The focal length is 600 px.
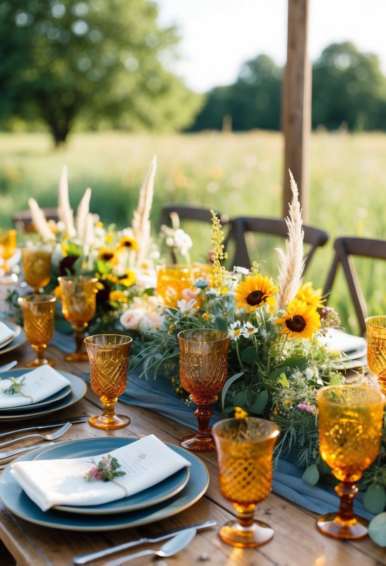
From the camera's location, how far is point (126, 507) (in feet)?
2.64

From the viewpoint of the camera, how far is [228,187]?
550 cm

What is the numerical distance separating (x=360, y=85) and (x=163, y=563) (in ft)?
89.2

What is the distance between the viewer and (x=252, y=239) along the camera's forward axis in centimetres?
507

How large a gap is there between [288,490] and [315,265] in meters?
2.90

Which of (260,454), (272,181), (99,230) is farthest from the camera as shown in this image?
(272,181)

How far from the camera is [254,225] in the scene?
257 cm

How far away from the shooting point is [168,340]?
1.30 m

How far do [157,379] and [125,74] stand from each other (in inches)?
686

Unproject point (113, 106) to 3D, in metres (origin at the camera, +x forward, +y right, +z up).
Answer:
(17.73, -2.37, 5.26)

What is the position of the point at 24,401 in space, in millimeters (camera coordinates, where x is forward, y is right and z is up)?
(1181, -334, -236)

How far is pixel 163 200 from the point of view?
5.82 metres

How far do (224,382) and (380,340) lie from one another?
0.28 metres

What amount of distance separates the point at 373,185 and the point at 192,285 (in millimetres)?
3281

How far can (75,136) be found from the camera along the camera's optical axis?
18.0 m

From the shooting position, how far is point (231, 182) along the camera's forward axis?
5.36 m

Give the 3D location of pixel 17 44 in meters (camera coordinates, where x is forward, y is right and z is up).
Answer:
(15.37, -4.51, 6.15)

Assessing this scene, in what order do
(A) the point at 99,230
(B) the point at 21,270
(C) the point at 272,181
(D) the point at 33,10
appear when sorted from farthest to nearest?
1. (D) the point at 33,10
2. (C) the point at 272,181
3. (B) the point at 21,270
4. (A) the point at 99,230

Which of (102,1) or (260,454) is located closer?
(260,454)

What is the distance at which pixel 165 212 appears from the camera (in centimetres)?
315

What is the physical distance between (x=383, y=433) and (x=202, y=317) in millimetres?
486

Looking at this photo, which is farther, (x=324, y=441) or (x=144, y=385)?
(x=144, y=385)

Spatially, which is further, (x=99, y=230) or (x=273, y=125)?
(x=273, y=125)
